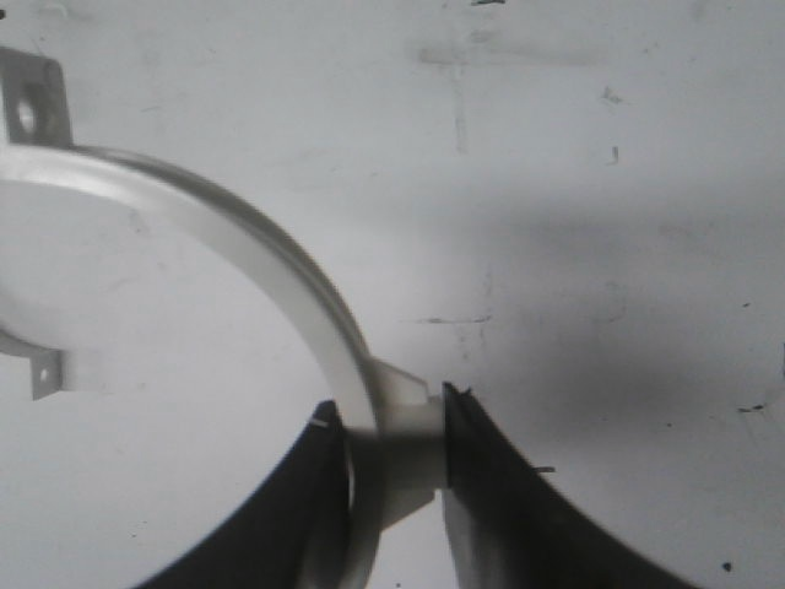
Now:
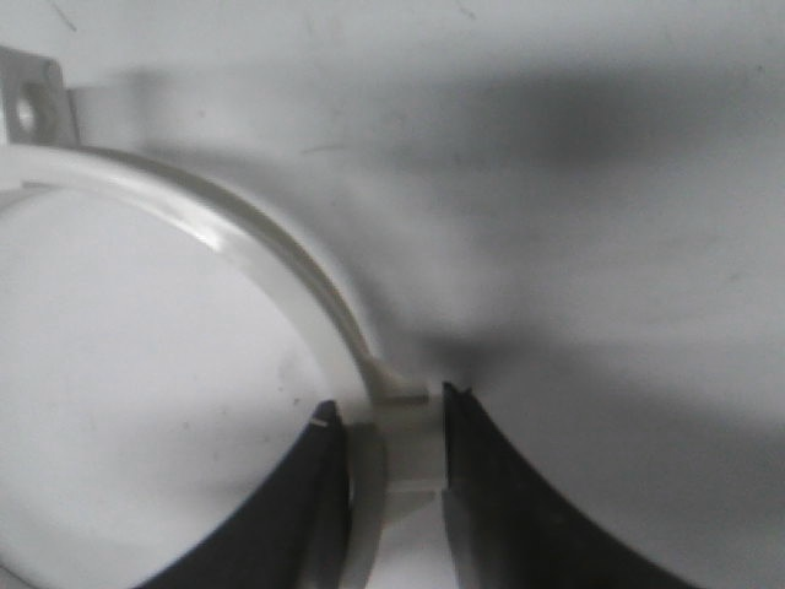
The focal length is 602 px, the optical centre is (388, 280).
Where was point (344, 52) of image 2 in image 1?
[166, 69]
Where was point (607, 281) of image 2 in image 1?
[286, 177]
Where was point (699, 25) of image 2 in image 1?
[320, 60]
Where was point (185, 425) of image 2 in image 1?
[86, 249]
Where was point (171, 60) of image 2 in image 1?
[88, 72]
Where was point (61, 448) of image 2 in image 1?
[24, 262]
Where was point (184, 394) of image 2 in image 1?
[86, 233]
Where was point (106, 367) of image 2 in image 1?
[49, 220]
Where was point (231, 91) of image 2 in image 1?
[114, 86]
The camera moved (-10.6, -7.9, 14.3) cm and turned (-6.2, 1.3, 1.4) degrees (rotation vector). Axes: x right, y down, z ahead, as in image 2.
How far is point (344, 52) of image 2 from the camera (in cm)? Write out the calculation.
Same point in image 1: (166, 69)
Lens distortion: small
Without the rotation = (166, 69) rotated by (6.2, -1.3, -1.4) degrees = (134, -4)
Disparity in x = 134 - 344 = -210 px
Pixels from centre = 134 - 388 = -254 px
Depth = (focal length × move right - pixels from centre × move ahead) / disparity = (602 × (-10.6) - (-254) × 14.3) / (-210) = (-6381.2 - (-3632.2)) / (-210) = -2749 / (-210) = 13.1 cm
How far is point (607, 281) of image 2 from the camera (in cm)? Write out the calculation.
Same point in image 1: (286, 177)
Lens distortion: small
Without the rotation = (286, 177) rotated by (6.2, -1.3, -1.4) degrees = (266, 111)
Disparity in x = 266 - 607 = -341 px
Pixels from centre = 266 - 388 = -122 px
Depth = (focal length × move right - pixels from centre × move ahead) / disparity = (602 × (-10.6) - (-122) × 14.3) / (-341) = (-6381.2 - (-1744.6)) / (-341) = -4636.6 / (-341) = 13.6 cm
